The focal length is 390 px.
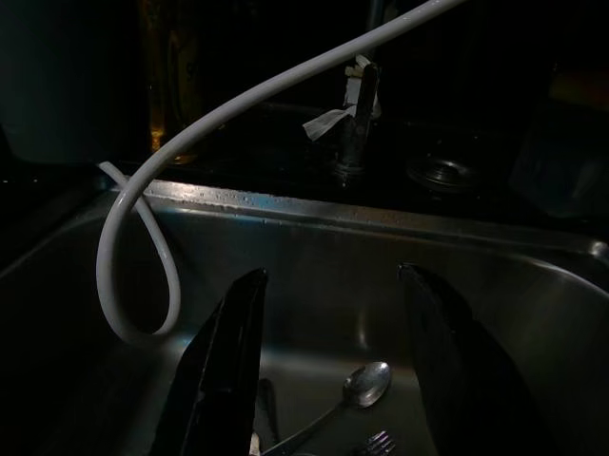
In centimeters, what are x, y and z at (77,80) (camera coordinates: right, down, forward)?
(-19.5, -12.3, 32.5)

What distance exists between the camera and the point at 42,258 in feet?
0.992

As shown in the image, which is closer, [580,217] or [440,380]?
[440,380]

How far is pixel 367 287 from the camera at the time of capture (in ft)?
1.320

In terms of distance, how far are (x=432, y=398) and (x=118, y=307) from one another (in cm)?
21.0

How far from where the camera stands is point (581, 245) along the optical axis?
377mm

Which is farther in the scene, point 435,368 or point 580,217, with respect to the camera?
point 580,217

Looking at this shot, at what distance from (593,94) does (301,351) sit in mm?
391

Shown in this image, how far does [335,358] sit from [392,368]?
67 mm

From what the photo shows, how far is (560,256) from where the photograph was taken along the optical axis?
371mm

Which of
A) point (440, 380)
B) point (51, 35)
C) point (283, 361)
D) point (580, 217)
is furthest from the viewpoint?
point (283, 361)

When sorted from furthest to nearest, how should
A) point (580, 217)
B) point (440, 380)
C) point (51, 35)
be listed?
point (580, 217), point (51, 35), point (440, 380)

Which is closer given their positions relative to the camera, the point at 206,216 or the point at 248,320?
the point at 248,320

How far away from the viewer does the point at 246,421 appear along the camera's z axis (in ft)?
0.228

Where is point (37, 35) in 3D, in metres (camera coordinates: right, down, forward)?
(-0.205, -0.144, 0.291)

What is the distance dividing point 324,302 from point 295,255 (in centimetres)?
6.7

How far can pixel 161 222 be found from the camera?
1.242 feet

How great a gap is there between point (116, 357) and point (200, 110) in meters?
0.274

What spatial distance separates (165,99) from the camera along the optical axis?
0.366 meters

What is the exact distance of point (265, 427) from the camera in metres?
0.392

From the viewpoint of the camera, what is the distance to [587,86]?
1.132 feet

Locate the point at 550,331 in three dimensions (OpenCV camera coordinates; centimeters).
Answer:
(23.9, 10.5, 36.9)

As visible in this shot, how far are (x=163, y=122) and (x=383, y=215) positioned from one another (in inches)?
9.42
